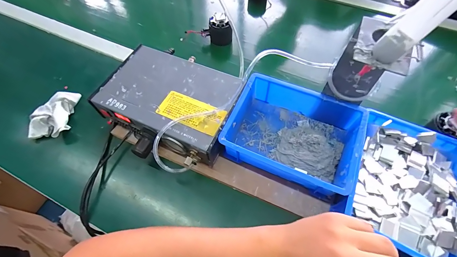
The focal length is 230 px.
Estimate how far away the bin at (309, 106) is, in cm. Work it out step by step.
Endpoints: (227, 118), (360, 163)
Physical size ≈ 23.0 cm
Size in the image = √((360 − 227)² + (163 − 118)²) = 140 px
Distance = focal length × physical size / size in the image = 230 × 23.0 / 140 = 37.8 cm
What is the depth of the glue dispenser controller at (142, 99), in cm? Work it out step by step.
Endpoints: (88, 99), (222, 146)
Physical size ≈ 25.5 cm
Size in the image = √((222 − 88)² + (146 − 99)²) = 142 px
Distance = focal length × physical size / size in the image = 230 × 25.5 / 142 = 41.3 cm
